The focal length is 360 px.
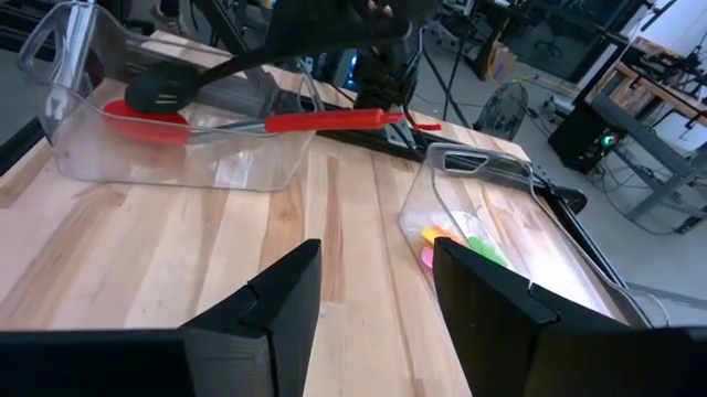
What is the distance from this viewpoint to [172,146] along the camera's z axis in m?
0.334

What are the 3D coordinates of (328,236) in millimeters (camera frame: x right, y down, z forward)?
(-25, 44, 399)

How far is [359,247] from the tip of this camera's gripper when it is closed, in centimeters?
29.7

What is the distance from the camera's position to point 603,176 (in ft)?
10.764

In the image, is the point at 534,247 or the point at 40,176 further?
the point at 534,247

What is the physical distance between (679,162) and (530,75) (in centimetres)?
253.8

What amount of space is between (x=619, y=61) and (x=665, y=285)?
224.0cm

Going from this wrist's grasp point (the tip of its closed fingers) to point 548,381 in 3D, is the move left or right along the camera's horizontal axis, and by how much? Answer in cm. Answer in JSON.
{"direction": "right", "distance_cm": 2.0}

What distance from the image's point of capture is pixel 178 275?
303 mm

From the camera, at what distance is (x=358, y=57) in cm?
49.5

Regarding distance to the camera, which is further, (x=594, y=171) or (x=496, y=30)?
(x=496, y=30)

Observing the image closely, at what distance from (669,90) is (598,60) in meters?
1.752

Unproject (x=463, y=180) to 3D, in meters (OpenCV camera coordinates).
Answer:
(0.186, -0.028, 0.597)

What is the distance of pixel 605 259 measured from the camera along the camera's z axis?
54.7 centimetres

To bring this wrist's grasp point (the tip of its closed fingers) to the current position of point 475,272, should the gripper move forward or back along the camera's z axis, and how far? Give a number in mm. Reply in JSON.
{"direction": "back", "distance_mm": 31}

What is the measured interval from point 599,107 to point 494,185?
332.5 cm

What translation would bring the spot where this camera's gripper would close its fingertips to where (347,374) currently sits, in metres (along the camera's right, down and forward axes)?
(-0.014, 0.127, 0.184)

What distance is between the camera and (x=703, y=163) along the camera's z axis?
101.83 inches

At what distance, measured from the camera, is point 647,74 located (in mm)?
3218

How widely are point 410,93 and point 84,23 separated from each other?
40.5 cm

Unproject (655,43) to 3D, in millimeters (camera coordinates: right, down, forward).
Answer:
(2960, -1498, 3456)

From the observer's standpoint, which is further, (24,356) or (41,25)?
(41,25)

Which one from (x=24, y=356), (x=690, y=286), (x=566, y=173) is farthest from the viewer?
(x=566, y=173)

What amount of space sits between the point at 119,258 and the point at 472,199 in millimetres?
469

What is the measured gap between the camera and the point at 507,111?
242.0 cm

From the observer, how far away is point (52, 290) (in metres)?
0.260

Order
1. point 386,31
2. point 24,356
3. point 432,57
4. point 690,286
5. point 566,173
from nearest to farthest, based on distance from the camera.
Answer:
1. point 24,356
2. point 386,31
3. point 690,286
4. point 566,173
5. point 432,57
